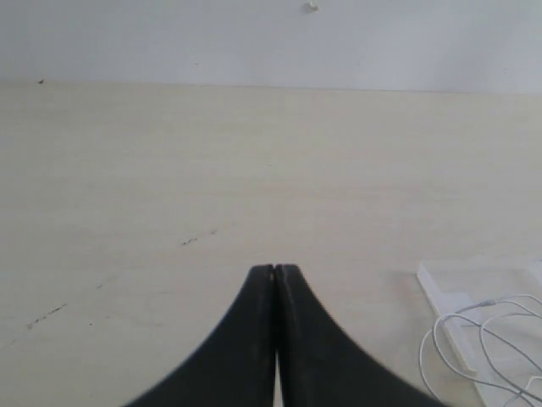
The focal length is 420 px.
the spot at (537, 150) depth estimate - 0.558 metres
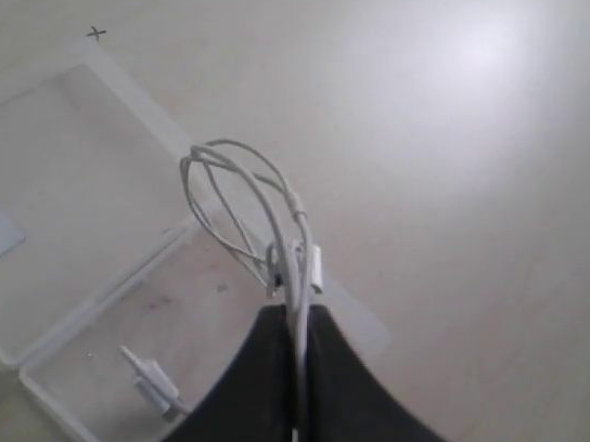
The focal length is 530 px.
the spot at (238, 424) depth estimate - 0.073 metres
